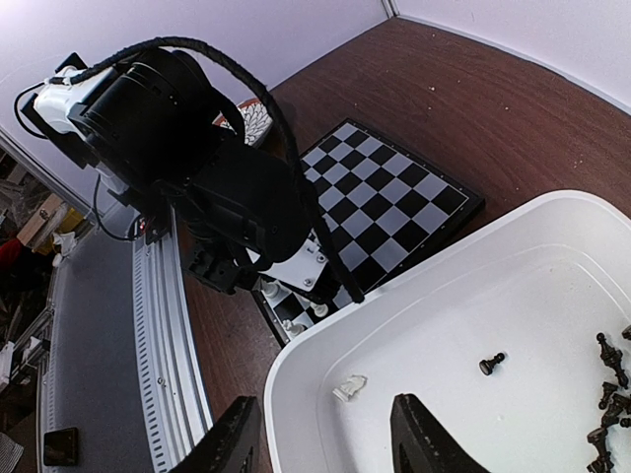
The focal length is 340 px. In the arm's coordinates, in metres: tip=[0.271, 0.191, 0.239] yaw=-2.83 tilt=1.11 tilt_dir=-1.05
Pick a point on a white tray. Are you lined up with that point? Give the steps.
White tray: at (528, 288)
Where the gripper would land, going straight down: (423, 433)
Offset right in the image ≈ 0.125 m
Offset up in the image ≈ 0.115 m
Image right, in the arm's axes = (cos(yaw), sin(yaw)) = (cos(-2.83), sin(-2.83)) = (-0.952, -0.307)
Image up, in the arm's axes = (-sin(yaw), cos(yaw)) = (0.307, -0.952)
Move = offset right × image right + offset up × image up = 0.125 × (-0.952, -0.307) + 0.115 × (0.307, -0.952) = (-0.084, -0.148) m
Target = tip + move = (0.271, 0.191) + (-0.084, -0.148) = (0.187, 0.043) m
Length of the move = √((-0.084)² + (-0.148)²) = 0.170 m
Lined up (within 0.02 m)? 0.170 ≥ 0.02, so no
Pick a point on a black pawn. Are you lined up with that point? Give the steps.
Black pawn: at (487, 365)
Where the gripper would land, going straight down: (423, 433)
Offset right in the image ≈ 0.066 m
Offset up in the image ≈ 0.050 m
Image right, in the arm's axes = (cos(yaw), sin(yaw)) = (cos(-2.83), sin(-2.83)) = (-0.952, -0.307)
Image up, in the arm's axes = (-sin(yaw), cos(yaw)) = (0.307, -0.952)
Move = offset right × image right + offset up × image up = 0.066 × (-0.952, -0.307) + 0.050 × (0.307, -0.952) = (-0.047, -0.068) m
Target = tip + move = (0.271, 0.191) + (-0.047, -0.068) = (0.224, 0.123) m
Length of the move = √((-0.047)² + (-0.068)²) = 0.083 m
Lined up (within 0.02 m)? 0.083 ≥ 0.02, so no
